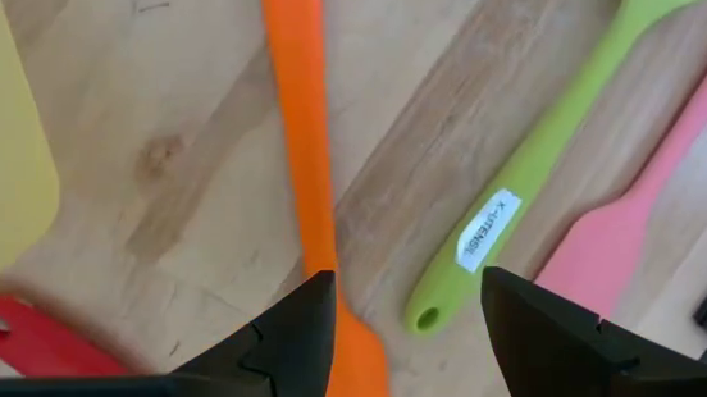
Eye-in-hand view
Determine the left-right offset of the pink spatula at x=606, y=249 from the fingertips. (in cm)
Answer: right: 8.1
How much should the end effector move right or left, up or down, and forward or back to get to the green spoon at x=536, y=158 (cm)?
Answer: right: 4.6, up: 2.5, forward: 3.9
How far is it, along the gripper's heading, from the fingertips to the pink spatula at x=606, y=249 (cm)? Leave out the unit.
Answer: 4.6
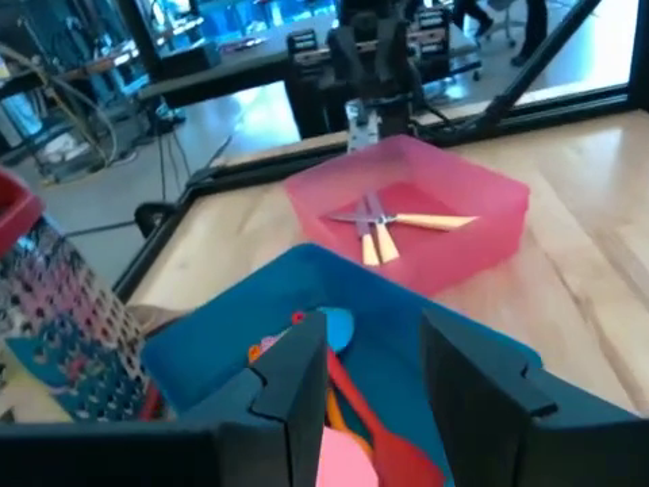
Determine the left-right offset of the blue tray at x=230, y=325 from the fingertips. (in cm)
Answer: left: 10.0
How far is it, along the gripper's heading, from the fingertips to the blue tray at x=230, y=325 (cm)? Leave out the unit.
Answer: 25.5
